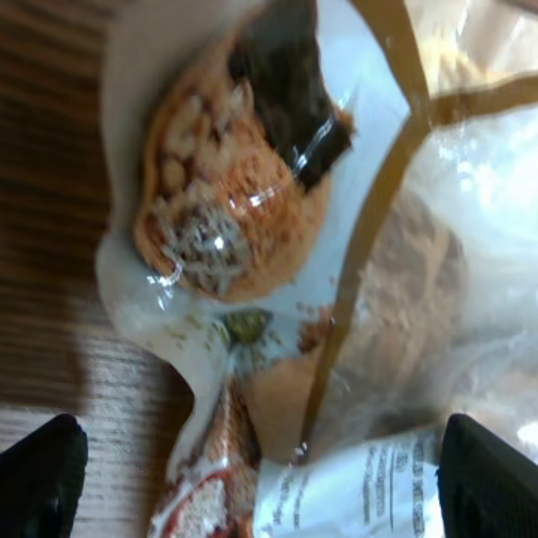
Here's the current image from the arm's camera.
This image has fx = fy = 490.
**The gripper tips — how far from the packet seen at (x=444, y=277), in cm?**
4.9 centimeters

